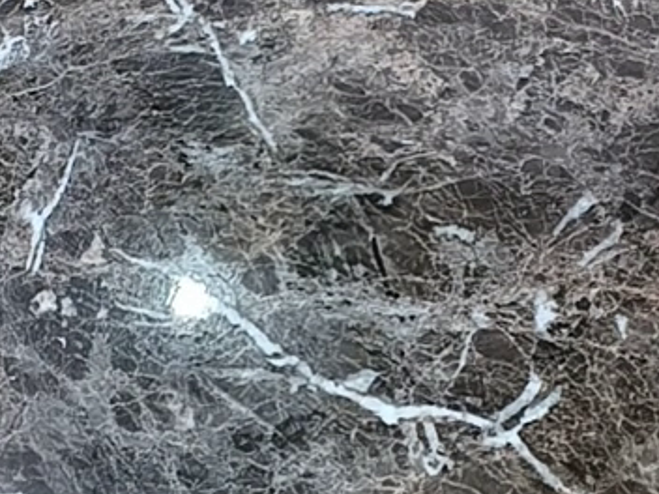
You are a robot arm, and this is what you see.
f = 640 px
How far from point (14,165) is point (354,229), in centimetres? 18.8 centimetres
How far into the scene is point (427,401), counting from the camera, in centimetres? 23.7 centimetres
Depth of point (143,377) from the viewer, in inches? 10.5 inches
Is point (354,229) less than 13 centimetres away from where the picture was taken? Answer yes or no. No
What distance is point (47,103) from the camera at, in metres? 0.315 metres
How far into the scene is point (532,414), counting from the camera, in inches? 8.9 inches
